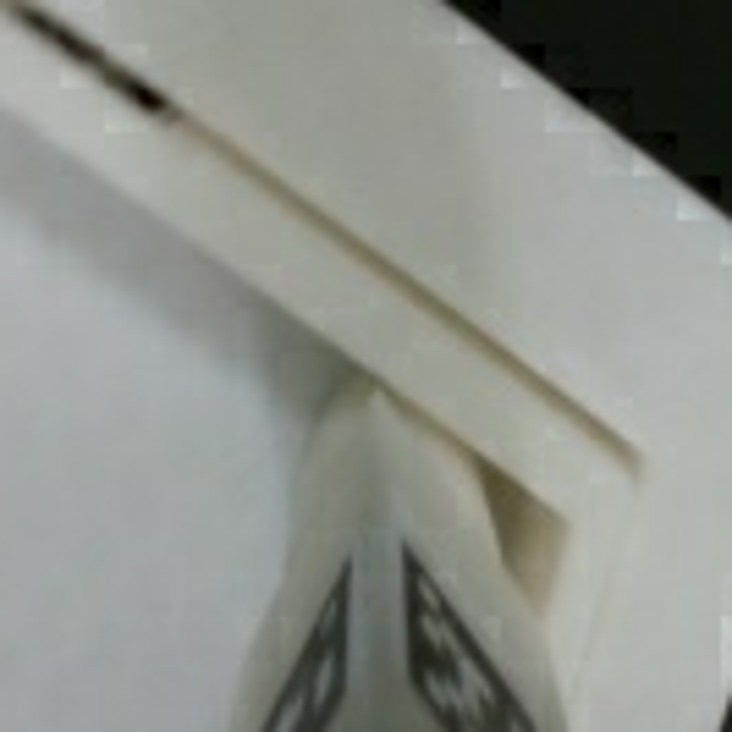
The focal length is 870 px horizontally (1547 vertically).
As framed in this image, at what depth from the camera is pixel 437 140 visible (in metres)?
0.113

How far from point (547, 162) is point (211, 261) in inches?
2.21

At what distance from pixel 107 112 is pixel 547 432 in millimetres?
63

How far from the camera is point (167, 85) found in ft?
0.369

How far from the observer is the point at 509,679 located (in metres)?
0.099

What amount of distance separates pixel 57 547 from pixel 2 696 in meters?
0.019

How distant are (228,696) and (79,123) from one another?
64 millimetres

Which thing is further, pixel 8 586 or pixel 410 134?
pixel 8 586

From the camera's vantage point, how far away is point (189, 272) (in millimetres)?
141

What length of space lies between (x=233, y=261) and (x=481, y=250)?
33mm

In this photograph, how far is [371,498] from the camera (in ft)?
0.333

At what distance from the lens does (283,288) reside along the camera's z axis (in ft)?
0.379

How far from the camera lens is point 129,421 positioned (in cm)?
14.4

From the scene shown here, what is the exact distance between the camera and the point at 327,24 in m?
0.111

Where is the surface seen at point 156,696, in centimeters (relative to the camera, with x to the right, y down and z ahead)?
(-3.6, 3.2, 15.1)

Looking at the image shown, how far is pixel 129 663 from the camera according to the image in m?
0.150

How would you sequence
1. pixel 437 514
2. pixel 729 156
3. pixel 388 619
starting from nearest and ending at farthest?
pixel 388 619 → pixel 437 514 → pixel 729 156

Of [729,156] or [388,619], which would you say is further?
[729,156]

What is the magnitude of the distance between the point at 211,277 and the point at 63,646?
45 mm

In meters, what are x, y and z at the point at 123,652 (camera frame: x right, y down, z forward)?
(-0.042, 0.028, 0.150)

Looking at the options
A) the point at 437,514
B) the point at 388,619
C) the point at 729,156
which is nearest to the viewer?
the point at 388,619

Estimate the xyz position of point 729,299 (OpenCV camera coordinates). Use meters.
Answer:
(0.048, -0.005, 0.116)
